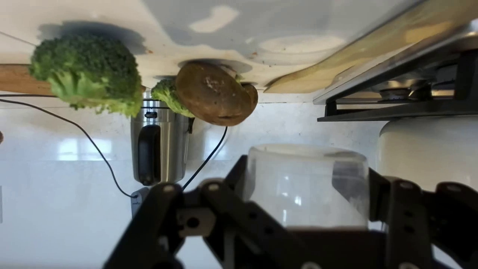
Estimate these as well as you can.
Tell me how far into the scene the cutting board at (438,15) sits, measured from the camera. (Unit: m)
0.109 metres
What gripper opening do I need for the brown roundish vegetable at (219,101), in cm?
4.0 centimetres
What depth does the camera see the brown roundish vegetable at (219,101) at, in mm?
194 millimetres
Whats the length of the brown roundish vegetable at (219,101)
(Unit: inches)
2.4 inches
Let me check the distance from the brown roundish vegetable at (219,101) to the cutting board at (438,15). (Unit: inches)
5.1 inches
